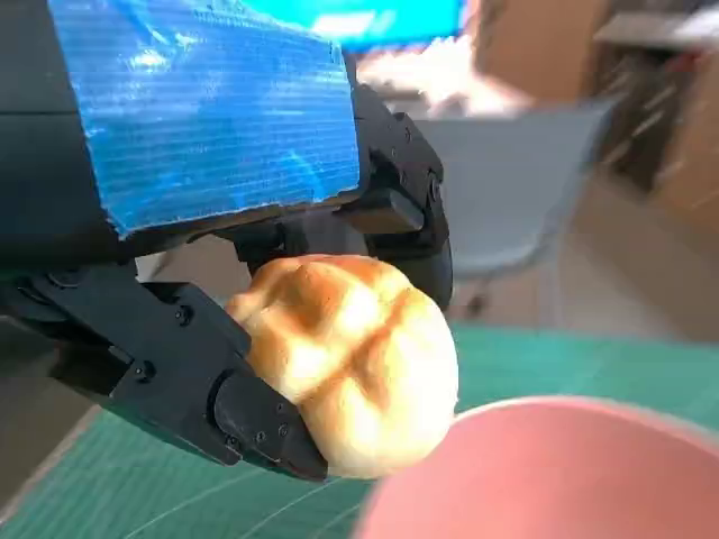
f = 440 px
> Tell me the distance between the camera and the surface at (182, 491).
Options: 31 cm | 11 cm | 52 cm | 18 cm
31 cm
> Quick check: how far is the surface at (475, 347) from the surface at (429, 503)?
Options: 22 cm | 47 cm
22 cm
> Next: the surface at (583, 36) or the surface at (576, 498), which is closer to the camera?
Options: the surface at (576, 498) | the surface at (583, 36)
the surface at (576, 498)
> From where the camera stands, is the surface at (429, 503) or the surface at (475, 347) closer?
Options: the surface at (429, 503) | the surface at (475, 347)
the surface at (429, 503)
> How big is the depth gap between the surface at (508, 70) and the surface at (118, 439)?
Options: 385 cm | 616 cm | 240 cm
240 cm
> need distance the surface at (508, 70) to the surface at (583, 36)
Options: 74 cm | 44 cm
44 cm
